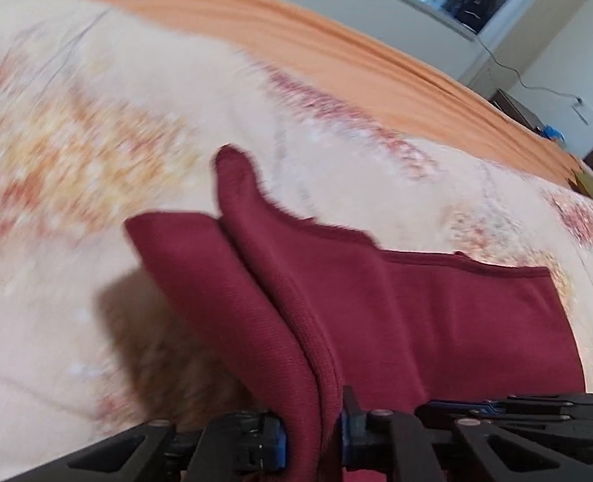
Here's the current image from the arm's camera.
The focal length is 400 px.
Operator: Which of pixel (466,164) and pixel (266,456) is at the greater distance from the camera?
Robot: pixel (466,164)
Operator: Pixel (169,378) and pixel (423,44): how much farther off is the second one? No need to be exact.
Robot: 209 cm
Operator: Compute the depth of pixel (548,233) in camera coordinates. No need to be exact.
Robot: 56 cm
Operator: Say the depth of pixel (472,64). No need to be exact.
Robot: 235 cm
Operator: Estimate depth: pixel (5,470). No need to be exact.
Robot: 12 cm
